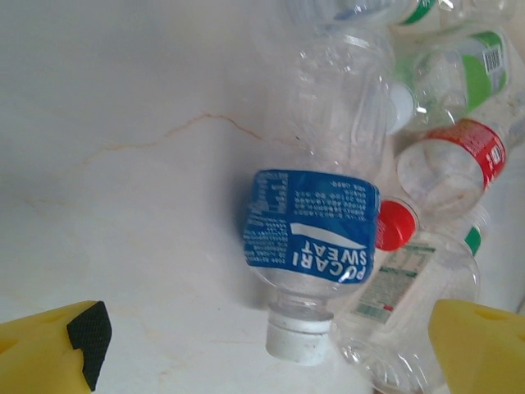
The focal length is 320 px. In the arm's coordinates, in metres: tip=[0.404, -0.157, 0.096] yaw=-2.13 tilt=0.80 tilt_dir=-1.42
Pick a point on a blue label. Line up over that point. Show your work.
Blue label: pixel (312, 223)
Spot straight below the gripper: (170, 275)
Gap right in the image ≈ 0.043 m
Gap up in the image ≈ 0.024 m
Image right, in the arm's axes = (cos(yaw), sin(yaw)) = (cos(-2.13), sin(-2.13)) = (-0.531, -0.848)
Image up, in the arm's axes = (-sin(yaw), cos(yaw)) = (0.848, -0.531)
Move = gap right × image right + gap up × image up = 0.043 × (-0.531, -0.848) + 0.024 × (0.848, -0.531) = (-0.002, -0.049) m
New position = tip + move = (0.404, -0.157) + (-0.002, -0.049) = (0.402, -0.206) m
Length of the move = √((-0.002)² + (-0.049)²) = 0.049 m
Already lined up (within 0.02 m)? 0.049 ≥ 0.02, so no
